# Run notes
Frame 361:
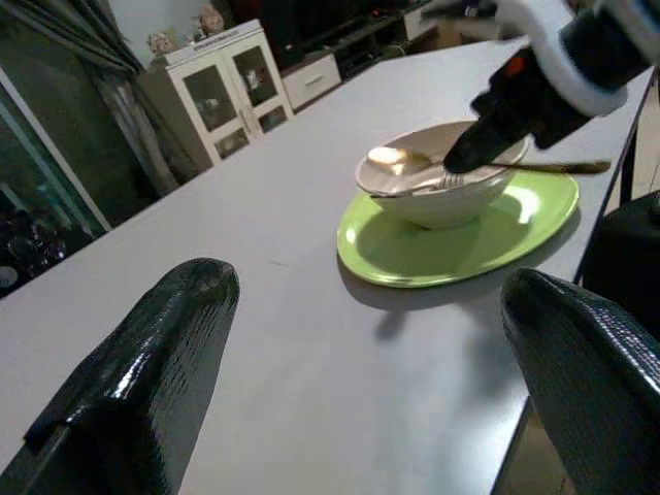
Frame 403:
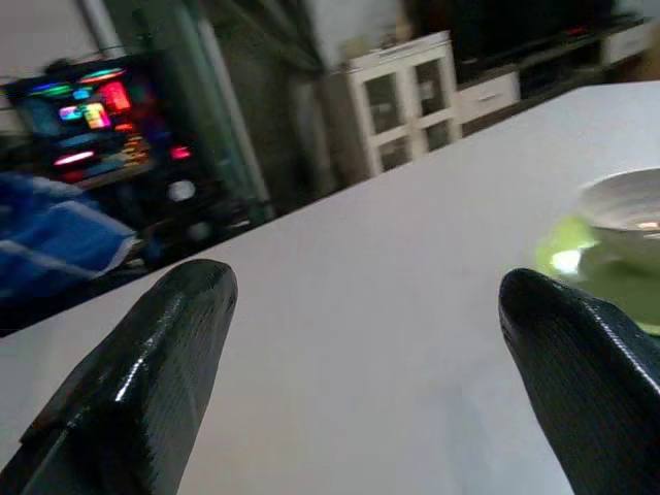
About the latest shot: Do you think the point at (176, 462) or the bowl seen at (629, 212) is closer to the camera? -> point at (176, 462)
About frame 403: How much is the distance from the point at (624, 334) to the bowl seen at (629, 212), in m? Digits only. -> 0.417
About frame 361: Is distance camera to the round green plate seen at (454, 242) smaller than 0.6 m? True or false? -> True
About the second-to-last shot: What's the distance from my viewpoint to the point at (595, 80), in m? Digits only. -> 0.217
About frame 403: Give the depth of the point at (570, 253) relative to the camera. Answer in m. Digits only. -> 0.409
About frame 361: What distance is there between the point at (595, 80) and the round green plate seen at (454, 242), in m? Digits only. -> 0.171
